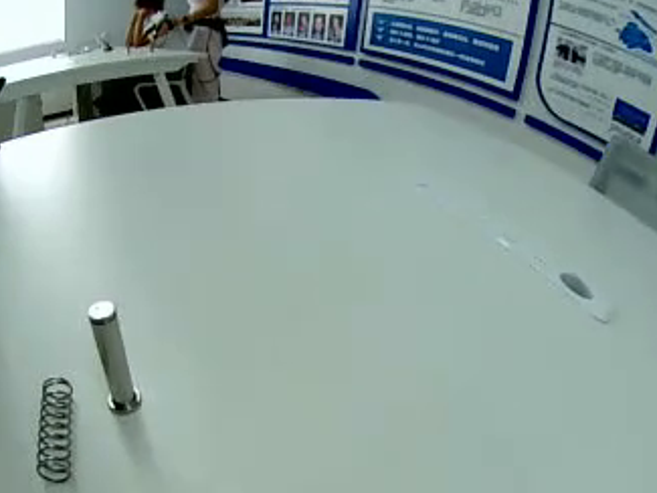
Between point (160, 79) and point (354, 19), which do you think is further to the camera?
point (354, 19)

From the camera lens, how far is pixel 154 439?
161 mm

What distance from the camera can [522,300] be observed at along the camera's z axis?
1.062 feet

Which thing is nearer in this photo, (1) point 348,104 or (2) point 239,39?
(1) point 348,104

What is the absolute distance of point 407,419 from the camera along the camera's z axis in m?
0.20

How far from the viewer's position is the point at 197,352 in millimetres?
213

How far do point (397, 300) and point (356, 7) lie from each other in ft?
9.54

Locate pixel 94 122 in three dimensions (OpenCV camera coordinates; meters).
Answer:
(-0.379, -0.233, 0.629)

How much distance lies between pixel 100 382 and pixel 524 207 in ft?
1.76

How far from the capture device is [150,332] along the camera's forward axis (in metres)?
0.22

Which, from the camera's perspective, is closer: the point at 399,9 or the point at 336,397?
the point at 336,397

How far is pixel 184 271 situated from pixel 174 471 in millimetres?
151

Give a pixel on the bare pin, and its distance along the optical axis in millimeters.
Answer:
(108,356), 153 millimeters

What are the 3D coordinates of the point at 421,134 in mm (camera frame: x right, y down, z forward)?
(177, -217, 782)

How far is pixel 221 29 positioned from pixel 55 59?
1273 millimetres

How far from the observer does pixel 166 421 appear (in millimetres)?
171

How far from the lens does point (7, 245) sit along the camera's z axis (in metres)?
0.28

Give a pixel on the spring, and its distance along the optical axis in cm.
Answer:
(57, 429), 15.2 cm

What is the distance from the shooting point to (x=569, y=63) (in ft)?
5.60
